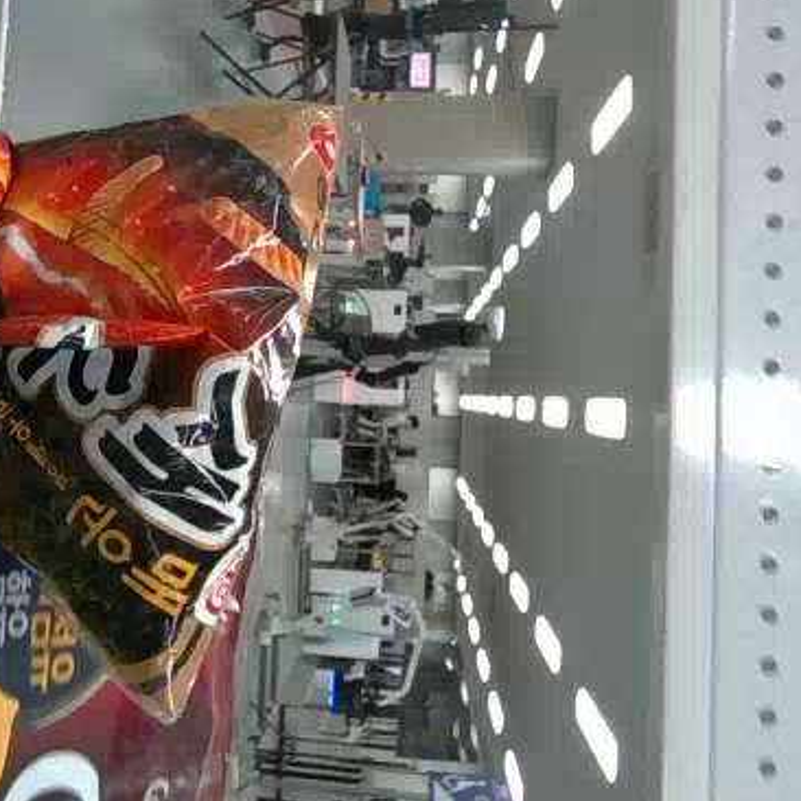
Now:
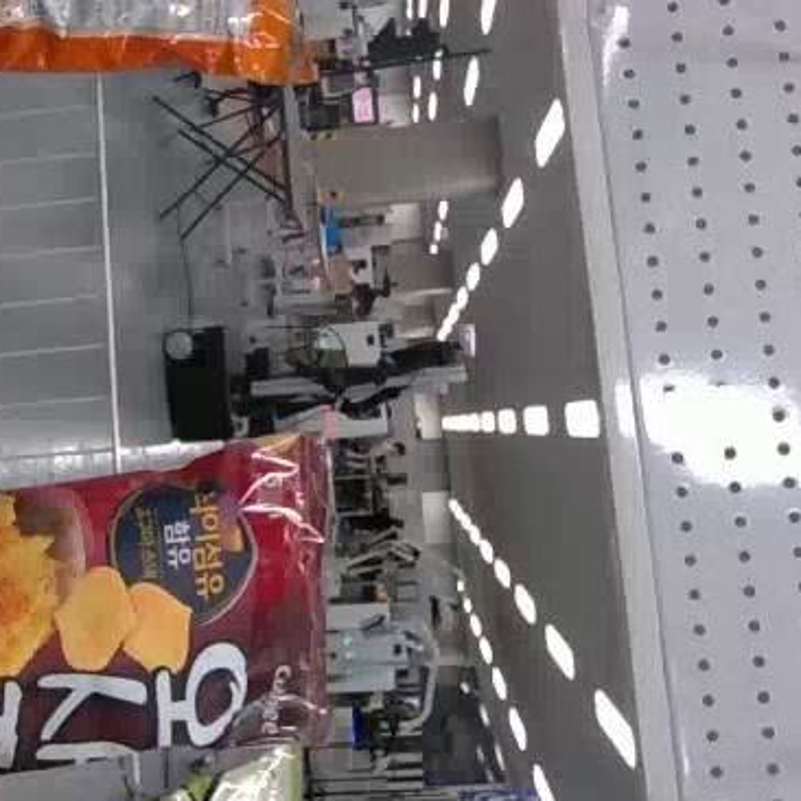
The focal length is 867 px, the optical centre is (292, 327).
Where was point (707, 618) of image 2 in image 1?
out of view
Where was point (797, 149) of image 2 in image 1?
out of view
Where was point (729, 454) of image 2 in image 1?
out of view
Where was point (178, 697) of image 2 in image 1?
out of view
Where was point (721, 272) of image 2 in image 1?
out of view
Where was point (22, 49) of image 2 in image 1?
out of view
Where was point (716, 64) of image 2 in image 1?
out of view
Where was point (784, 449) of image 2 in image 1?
out of view
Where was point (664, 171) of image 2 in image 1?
out of view
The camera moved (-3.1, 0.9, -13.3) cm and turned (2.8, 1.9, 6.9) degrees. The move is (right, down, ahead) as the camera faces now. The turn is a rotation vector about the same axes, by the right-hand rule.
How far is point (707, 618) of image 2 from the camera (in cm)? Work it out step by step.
Match in image 1: out of view, so can't triangulate
Depth ≈ 40.2 cm
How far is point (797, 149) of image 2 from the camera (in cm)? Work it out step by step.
Match in image 1: out of view, so can't triangulate
Depth ≈ 42.0 cm
